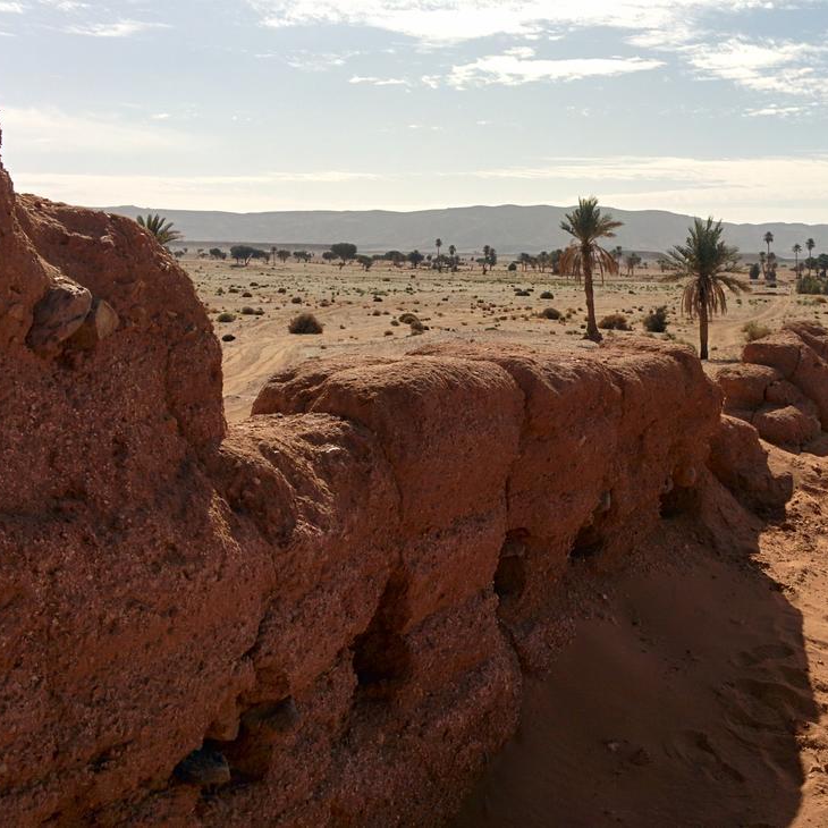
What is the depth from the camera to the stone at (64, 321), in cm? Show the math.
Edges: (82, 285), (32, 349)
True size across the line of sight: about 27.3 cm
Apparent size = sqrt((82 - 32)^2 + (349 - 285)^2) = 81 px
Focal length: about 990 px
Depth = focal length * true size / apparent size = 990 * 27.3 / 81 = 333.7 cm
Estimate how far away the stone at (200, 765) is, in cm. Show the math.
Edges: (174, 771), (232, 771)
True size across the line of sight: about 20.7 cm
Apparent size = 232 - 174 = 58 px
Depth = focal length * true size / apparent size = 990 * 20.7 / 58 = 353.3 cm
